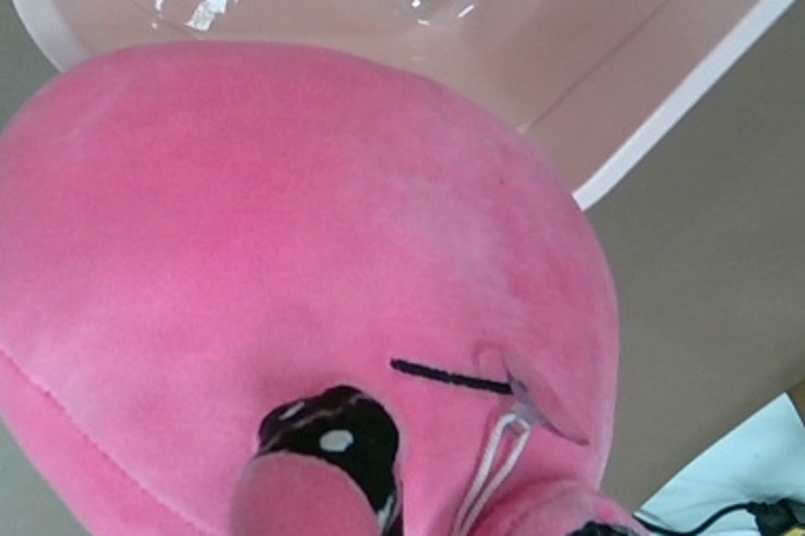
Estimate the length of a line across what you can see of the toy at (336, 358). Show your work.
True size ≈ 14.4 cm
Edges: (20, 441), (610, 287)
Size in pixels = sqrt((610 - 20)^2 + (441 - 287)^2) = 610 px
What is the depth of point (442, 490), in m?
0.154
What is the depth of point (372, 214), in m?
0.182
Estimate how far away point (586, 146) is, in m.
0.342
